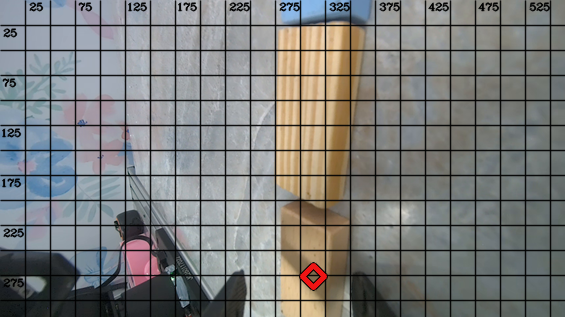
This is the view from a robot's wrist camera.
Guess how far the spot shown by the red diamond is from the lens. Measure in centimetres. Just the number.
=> 9.6
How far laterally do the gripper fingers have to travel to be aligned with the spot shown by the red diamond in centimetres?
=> 0.4 to the right
